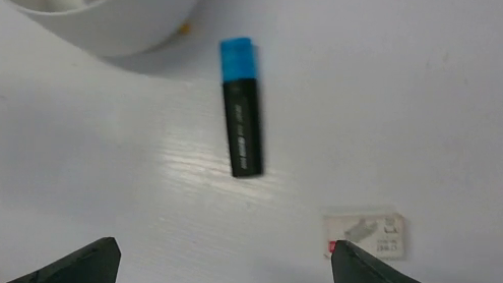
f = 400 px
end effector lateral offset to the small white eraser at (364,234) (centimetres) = 9.6 right
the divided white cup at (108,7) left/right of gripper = left
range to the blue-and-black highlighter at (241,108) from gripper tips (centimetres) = 17.3
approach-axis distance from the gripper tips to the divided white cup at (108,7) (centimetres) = 16.5
